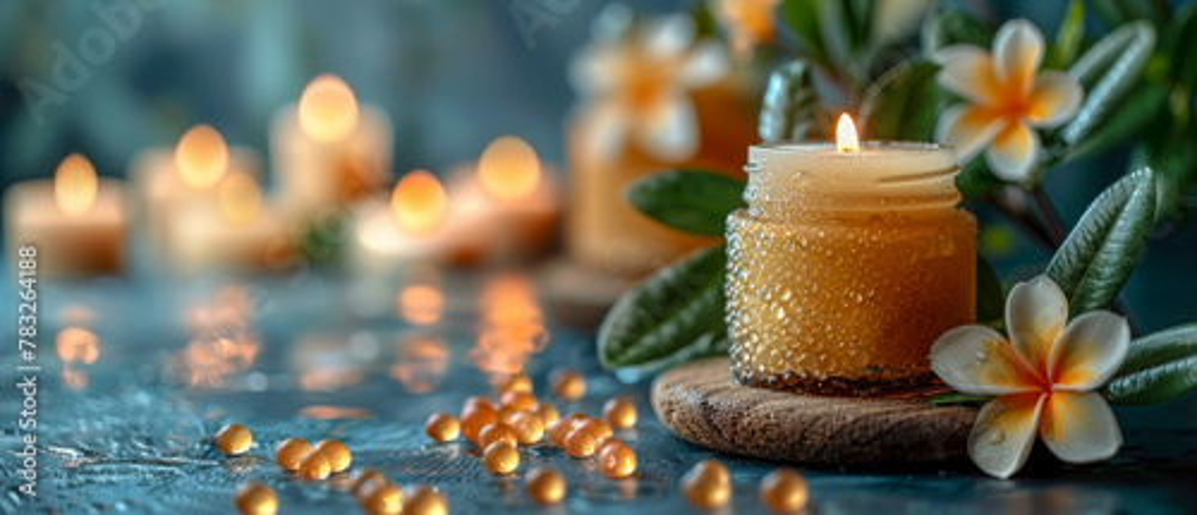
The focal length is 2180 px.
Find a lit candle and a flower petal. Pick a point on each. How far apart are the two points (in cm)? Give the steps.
Lit candle: at (848, 264), depth ≈ 65.6 cm
Flower petal: at (980, 362), depth ≈ 64.4 cm
Offset in the image plane ≈ 4.7 cm
Depth offset = 65.6 - 64.4 = 1.2 cm
Distance = √(offset in the image plane² + depth offset²) = √(4.7² + 1.2²) = 4.9 cm
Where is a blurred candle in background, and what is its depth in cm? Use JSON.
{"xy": [329, 149], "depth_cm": 115.9}
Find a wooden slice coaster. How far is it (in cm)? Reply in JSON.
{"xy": [805, 422], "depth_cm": 64.4}
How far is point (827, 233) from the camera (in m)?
0.658
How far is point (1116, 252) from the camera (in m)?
0.638
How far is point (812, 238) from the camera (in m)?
0.659
